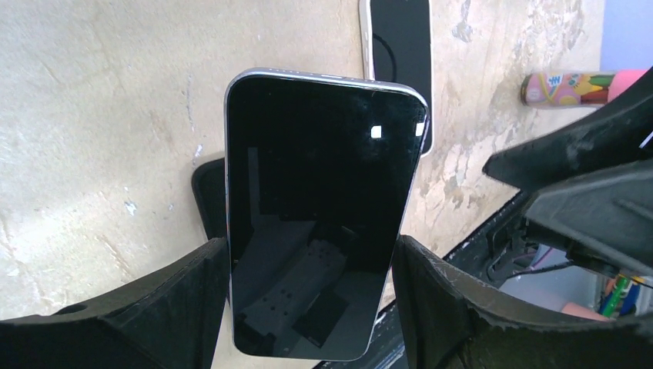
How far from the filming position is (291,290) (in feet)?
0.491

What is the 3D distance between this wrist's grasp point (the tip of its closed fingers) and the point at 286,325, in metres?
0.045

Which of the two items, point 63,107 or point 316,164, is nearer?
point 316,164

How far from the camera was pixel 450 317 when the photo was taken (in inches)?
3.29

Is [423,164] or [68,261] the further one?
[423,164]

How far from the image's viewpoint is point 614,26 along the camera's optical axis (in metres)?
0.532

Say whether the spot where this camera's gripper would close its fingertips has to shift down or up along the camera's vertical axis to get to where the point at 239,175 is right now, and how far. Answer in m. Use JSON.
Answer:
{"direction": "up", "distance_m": 0.029}

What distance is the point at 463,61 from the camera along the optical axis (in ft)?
1.143

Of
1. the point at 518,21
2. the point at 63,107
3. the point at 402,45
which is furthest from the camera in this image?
the point at 518,21

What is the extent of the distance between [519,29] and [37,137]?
1.542ft

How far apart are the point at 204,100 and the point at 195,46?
0.106ft

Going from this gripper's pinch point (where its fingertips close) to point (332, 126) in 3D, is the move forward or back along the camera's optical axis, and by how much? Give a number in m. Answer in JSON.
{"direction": "back", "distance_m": 0.031}

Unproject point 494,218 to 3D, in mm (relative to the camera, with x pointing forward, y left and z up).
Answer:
(459, -228, -43)

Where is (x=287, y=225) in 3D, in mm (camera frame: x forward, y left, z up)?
(134, 18, -15)

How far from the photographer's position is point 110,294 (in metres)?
0.082

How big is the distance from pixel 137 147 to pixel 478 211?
0.394 m

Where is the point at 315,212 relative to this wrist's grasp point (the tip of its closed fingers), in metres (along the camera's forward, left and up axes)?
(-0.017, -0.001, 0.015)

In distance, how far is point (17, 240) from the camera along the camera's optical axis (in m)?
0.175

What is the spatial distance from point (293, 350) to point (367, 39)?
22.8 centimetres

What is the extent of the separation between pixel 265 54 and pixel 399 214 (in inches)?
6.24

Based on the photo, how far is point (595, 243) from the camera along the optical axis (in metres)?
0.153

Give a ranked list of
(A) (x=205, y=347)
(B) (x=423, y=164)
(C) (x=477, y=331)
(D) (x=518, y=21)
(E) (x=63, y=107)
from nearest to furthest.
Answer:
(C) (x=477, y=331)
(A) (x=205, y=347)
(E) (x=63, y=107)
(B) (x=423, y=164)
(D) (x=518, y=21)

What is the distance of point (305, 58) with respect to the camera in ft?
0.807

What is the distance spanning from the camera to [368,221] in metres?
0.134

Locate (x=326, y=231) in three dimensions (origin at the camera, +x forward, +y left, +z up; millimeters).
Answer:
(136, 2, -18)

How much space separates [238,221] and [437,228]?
0.307 m

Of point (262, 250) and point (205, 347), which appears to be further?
point (262, 250)
